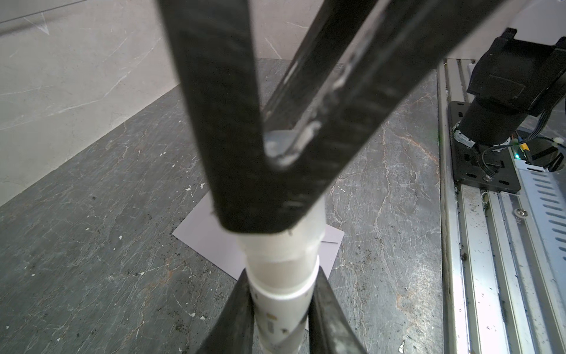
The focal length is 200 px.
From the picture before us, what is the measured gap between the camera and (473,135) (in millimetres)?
306

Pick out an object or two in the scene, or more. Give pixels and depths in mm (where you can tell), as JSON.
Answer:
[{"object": "envelope", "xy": [214, 242], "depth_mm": 272}, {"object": "white glue stick", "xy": [281, 276]}]

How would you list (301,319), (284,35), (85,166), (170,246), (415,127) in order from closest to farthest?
(301,319) < (170,246) < (415,127) < (85,166) < (284,35)

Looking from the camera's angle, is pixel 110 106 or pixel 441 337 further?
pixel 110 106

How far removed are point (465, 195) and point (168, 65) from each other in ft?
2.576

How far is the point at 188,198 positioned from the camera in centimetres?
32.9

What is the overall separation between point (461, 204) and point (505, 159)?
107 millimetres

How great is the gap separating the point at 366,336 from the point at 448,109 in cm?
40.4

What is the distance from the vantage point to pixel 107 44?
484 millimetres

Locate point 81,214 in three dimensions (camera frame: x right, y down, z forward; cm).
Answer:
(-34.2, 7.5, 33.5)

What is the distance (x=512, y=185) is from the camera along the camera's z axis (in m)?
0.264

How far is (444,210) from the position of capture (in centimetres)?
26.4

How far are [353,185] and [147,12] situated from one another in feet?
2.264

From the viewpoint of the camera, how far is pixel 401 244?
9.55 inches

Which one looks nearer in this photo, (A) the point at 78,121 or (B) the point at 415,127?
(B) the point at 415,127

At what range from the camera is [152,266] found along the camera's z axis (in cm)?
26.3

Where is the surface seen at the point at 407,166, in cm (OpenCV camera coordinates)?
(20.0, -0.2, 31.7)

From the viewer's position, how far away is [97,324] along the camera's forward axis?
0.228m
